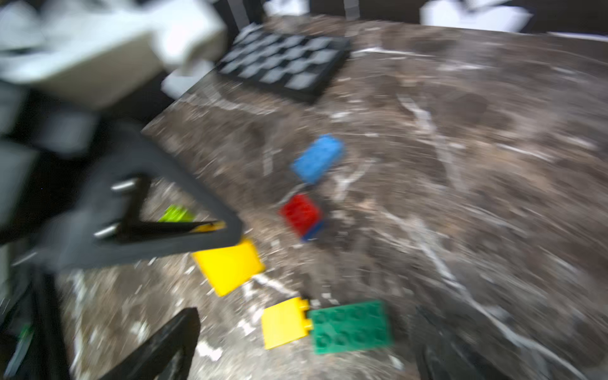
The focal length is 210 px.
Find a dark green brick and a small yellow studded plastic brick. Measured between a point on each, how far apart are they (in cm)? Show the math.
Dark green brick: at (351, 327), depth: about 18.2 cm
Small yellow studded plastic brick: at (286, 325), depth: about 20.0 cm
Gap across the image: about 5.8 cm
Depth gap = 20.0 - 18.2 = 1.8 cm
Total distance = sqrt(gap across the image^2 + depth gap^2) = sqrt(5.8^2 + 1.8^2) = 6.1 cm
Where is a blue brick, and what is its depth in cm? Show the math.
Position in the image: (324, 152)
Opposite edges: (299, 177), (337, 139)
Size in pixels = sqrt((337 - 299)^2 + (177 - 139)^2) = 54 px
Actual size: about 6.9 cm
Depth = focal length * actual size / size in pixels = 210 * 6.9 / 54 = 26.8 cm
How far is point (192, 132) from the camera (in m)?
0.424
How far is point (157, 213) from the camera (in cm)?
34.1
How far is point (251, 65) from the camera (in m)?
0.428
